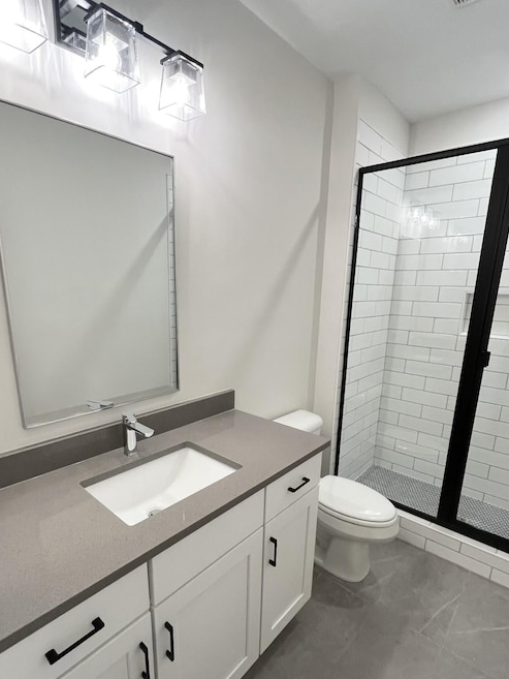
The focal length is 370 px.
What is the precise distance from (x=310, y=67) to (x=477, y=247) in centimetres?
144

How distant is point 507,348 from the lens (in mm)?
2339

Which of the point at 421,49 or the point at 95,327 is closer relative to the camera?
the point at 95,327

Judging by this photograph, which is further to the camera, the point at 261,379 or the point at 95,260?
the point at 261,379

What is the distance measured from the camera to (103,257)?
122 cm

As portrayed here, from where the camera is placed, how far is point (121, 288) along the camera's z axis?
4.19 ft

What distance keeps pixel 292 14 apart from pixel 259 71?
0.23m

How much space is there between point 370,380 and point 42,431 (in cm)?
215

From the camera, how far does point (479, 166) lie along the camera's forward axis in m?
2.41

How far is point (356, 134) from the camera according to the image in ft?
6.76

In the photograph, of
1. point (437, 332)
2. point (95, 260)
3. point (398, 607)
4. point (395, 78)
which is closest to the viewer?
point (95, 260)

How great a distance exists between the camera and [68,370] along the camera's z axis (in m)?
1.15

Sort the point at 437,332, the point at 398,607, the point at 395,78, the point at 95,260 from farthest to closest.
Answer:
1. the point at 437,332
2. the point at 395,78
3. the point at 398,607
4. the point at 95,260

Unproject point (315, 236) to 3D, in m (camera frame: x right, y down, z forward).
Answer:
(0.33, -0.56, 2.14)

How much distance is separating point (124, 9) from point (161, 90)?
22 cm

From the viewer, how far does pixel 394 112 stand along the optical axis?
7.94 feet

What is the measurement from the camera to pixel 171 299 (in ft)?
4.64

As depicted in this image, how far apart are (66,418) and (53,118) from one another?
859 millimetres

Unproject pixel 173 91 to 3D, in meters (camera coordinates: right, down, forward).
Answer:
(-0.27, -0.80, 1.29)

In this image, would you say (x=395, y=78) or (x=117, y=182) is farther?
(x=395, y=78)

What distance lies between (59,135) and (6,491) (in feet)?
3.31

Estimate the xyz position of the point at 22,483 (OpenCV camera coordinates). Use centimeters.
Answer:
(-67, 42, 101)

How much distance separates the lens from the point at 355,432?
8.47 feet
